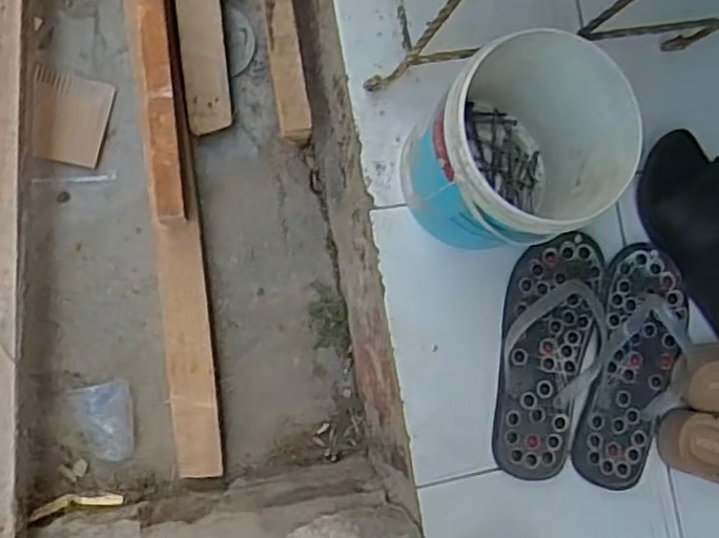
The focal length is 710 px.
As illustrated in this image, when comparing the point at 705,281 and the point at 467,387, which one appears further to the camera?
the point at 705,281

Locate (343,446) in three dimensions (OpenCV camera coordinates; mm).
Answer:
(-21, 233, 936)

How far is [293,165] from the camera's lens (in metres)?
0.99

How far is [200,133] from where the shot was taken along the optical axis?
0.94 metres

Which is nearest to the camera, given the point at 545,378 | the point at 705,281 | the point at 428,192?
the point at 428,192

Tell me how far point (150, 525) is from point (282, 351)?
269 mm

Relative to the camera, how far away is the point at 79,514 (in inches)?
34.65

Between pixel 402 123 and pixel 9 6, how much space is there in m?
0.48

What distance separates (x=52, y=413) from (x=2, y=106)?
384mm

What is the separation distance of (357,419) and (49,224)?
1.565 ft

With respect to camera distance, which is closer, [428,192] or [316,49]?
[428,192]

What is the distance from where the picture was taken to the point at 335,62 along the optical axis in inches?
33.61

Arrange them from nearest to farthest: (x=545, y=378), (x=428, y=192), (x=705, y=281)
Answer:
(x=428, y=192), (x=545, y=378), (x=705, y=281)

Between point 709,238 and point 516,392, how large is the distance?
32.8 cm

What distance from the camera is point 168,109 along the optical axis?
2.753ft

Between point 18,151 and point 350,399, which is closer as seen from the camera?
point 18,151

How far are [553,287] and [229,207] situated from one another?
439 millimetres

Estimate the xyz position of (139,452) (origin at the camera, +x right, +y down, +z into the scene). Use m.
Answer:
(-0.284, 0.236, 0.918)

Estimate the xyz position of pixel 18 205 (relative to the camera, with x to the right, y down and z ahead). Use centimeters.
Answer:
(-39.5, -7.4, 82.4)

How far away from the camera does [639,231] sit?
87.8cm

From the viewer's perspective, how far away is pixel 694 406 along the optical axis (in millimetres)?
840

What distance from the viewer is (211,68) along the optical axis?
3.054ft

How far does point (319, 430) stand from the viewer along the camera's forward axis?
942 millimetres
